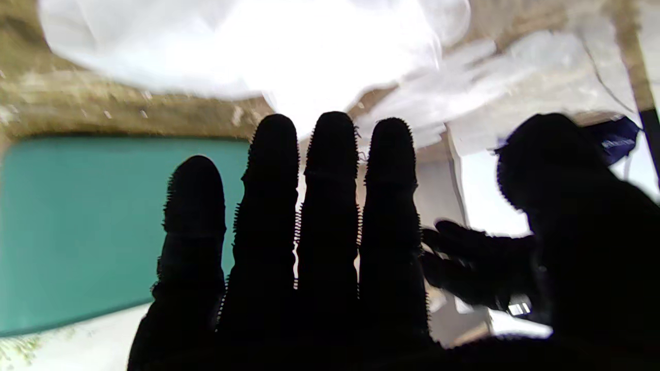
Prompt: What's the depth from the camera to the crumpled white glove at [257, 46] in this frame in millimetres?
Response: About 157 millimeters

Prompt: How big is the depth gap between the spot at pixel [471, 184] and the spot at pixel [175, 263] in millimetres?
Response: About 1053 millimeters

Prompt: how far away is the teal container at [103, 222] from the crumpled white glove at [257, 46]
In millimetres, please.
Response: About 189 millimeters

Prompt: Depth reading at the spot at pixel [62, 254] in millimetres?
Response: About 208 millimeters

